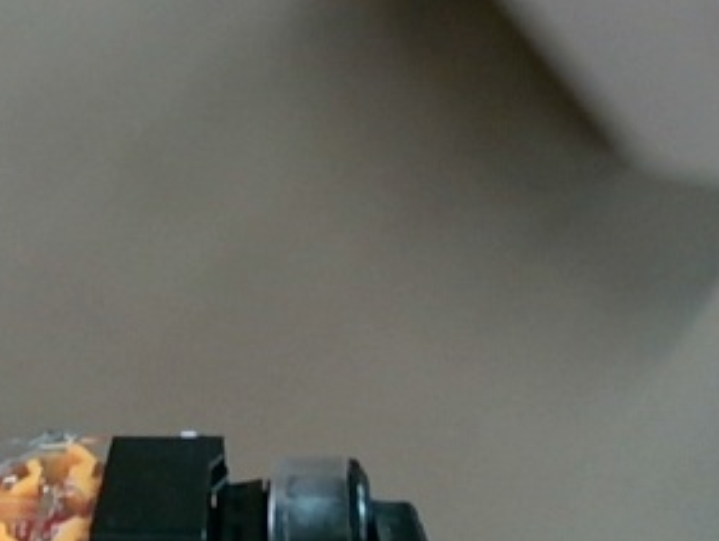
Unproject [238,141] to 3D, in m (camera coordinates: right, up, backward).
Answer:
(-0.046, 0.049, -0.371)

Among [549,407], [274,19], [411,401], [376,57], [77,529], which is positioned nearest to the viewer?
[77,529]

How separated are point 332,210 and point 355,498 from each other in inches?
9.70

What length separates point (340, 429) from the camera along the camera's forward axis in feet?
1.346

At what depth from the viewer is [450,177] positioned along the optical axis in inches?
16.57

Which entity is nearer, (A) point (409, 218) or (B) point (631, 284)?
(A) point (409, 218)

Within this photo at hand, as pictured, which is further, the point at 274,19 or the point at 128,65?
the point at 274,19

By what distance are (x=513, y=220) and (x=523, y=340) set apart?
53 mm

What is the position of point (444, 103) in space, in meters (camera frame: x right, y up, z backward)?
(0.035, 0.070, -0.415)

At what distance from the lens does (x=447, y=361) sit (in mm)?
432

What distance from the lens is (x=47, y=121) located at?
1.094 ft

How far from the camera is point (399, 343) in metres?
0.419

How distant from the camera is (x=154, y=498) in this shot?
0.151 metres

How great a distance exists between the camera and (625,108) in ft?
1.418

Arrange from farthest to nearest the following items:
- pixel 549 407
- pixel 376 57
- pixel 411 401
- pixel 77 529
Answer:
pixel 549 407
pixel 411 401
pixel 376 57
pixel 77 529

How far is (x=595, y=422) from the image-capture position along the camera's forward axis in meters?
0.478

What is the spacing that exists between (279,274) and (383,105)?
0.264 ft

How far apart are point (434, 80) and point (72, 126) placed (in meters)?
0.153

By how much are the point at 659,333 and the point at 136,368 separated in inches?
10.03

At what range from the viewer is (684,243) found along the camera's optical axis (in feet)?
1.614

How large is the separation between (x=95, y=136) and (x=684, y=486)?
334mm

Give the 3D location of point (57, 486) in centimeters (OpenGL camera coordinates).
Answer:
(-4.8, -3.4, -15.7)
